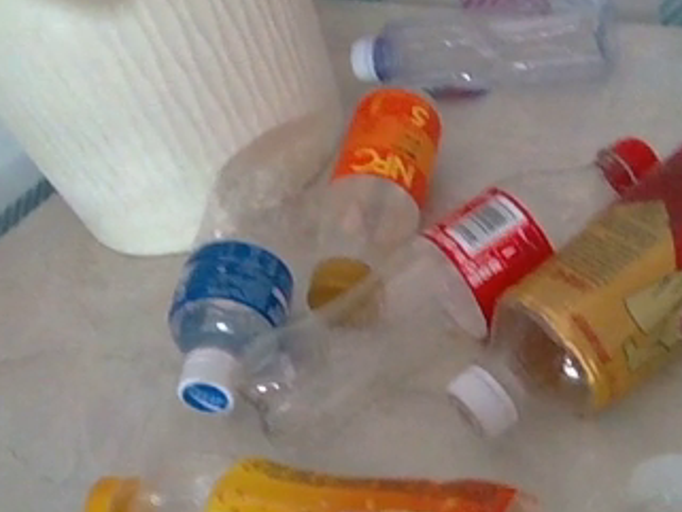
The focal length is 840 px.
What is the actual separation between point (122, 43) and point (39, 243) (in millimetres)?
253

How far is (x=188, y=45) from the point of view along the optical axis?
0.485 m

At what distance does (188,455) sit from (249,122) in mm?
215

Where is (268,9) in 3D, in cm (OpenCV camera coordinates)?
(-4.5, -15.1, 51.8)

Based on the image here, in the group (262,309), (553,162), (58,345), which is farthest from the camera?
(58,345)

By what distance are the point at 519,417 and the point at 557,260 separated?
0.252 feet

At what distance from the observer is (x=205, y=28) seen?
48.6cm

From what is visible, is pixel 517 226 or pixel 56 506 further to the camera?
pixel 56 506

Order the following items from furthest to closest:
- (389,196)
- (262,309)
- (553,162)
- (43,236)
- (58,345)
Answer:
(43,236) > (58,345) > (553,162) > (389,196) > (262,309)

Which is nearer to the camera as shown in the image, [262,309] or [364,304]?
[364,304]

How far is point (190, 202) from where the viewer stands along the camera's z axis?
551 millimetres

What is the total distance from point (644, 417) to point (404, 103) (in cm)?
23.8

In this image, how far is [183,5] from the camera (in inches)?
18.53

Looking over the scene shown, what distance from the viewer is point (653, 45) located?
57.5 centimetres

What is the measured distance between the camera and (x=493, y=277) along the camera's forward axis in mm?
396

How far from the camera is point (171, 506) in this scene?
39.1 cm

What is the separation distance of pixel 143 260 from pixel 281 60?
17.3 centimetres

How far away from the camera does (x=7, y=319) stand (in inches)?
23.49

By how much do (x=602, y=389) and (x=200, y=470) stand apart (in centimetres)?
18.6

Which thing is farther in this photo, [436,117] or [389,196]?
[436,117]

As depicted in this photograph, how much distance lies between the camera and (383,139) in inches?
19.48

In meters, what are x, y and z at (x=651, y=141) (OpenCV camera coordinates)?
(0.183, -0.067, 0.504)

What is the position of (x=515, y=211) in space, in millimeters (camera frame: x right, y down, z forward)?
(83, -21, 407)
